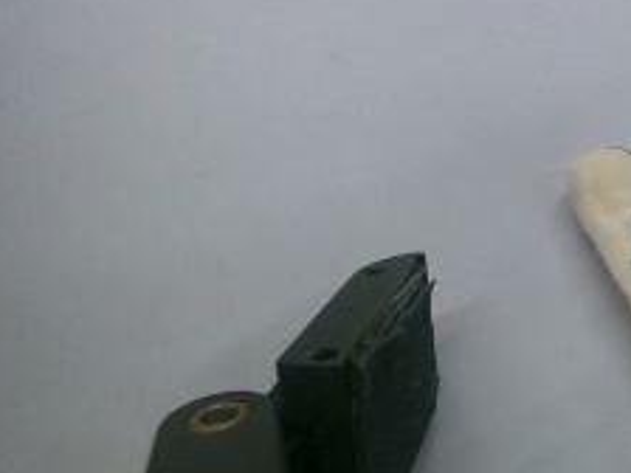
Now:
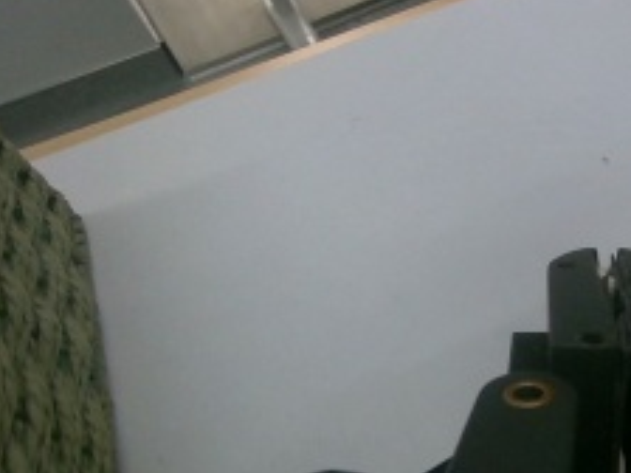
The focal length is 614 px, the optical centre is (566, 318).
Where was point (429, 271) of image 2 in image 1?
[380, 30]
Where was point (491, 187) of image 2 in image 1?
out of view
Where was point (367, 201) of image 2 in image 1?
out of view
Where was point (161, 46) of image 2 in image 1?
out of view
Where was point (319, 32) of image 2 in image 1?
out of view
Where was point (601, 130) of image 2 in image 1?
out of view
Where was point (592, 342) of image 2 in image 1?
on the gripper
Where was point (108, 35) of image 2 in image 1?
out of view
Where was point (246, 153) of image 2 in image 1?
out of view
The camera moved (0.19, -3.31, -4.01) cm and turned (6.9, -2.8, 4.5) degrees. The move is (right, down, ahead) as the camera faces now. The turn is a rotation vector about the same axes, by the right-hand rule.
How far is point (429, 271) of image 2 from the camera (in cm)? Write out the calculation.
Match in image 1: (380, 30)
Lens distortion: small
Corrected for the turn = (380, 30) rotated by (-6.9, 2.8, -4.5) degrees = (402, 132)
Disparity in y = 132 − 271 = -139 px
Pixels from centre = 132 − 318 = -186 px
Depth = (focal length × move down − pixels from centre × move ahead) / disparity = (614 × (-3.31) − (-186) × (-4.01)) / (-139) = (-2032.34 − 745.86) / (-139) = -2778.2 / (-139) = 20.0 cm
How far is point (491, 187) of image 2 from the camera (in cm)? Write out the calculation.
Match in image 1: out of view, so can't triangulate
Estimated depth ≈ 21.7 cm
